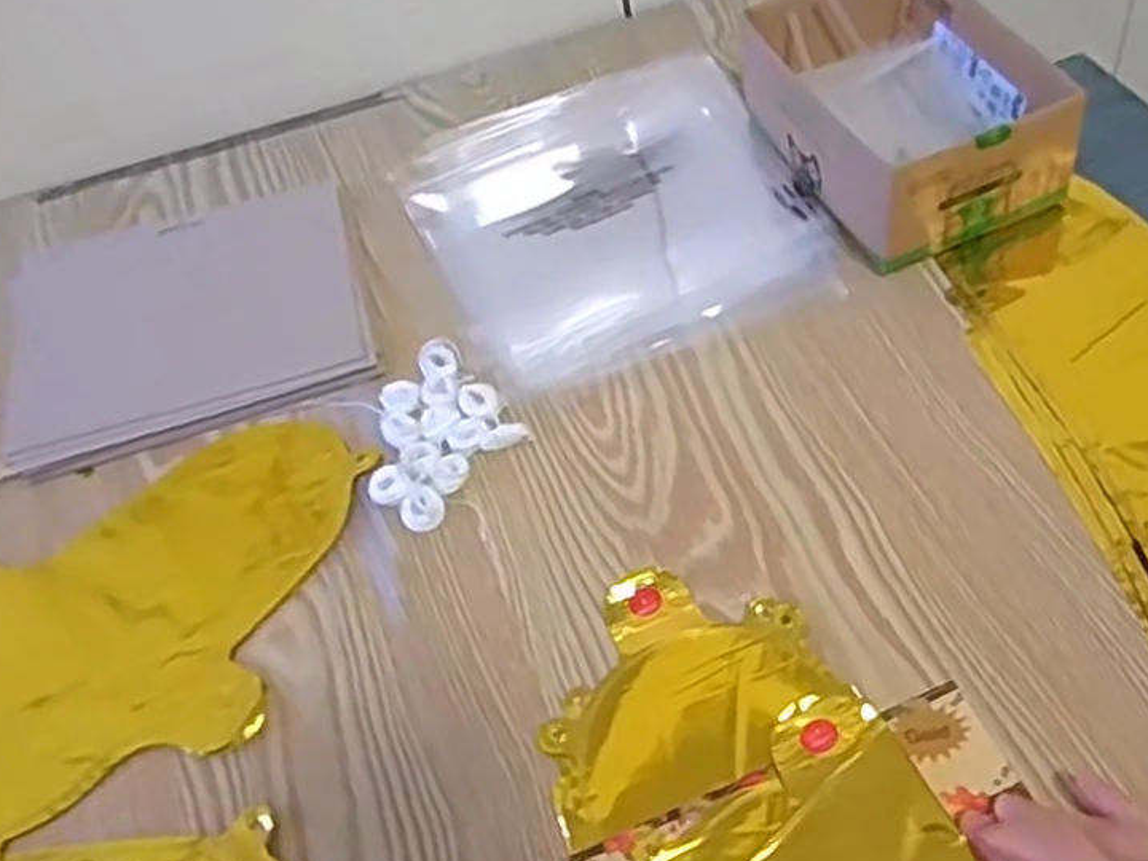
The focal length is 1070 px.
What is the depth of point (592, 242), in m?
0.634
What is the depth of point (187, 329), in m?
0.595
